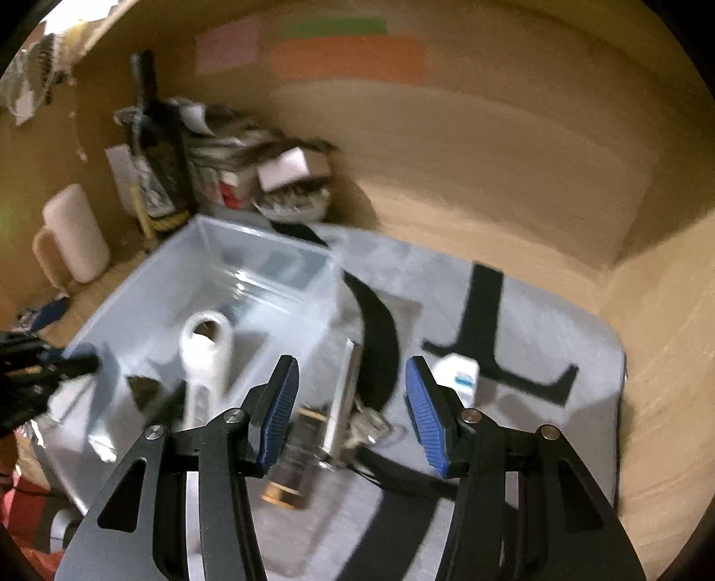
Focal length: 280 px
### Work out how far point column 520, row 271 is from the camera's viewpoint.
34.2 cm

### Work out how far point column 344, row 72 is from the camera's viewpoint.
26.3 cm

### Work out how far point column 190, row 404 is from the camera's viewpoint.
16.9 cm

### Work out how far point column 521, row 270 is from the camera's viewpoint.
34.1 cm

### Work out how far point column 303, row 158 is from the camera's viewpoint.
29.9 cm

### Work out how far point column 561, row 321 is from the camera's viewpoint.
24.4 cm

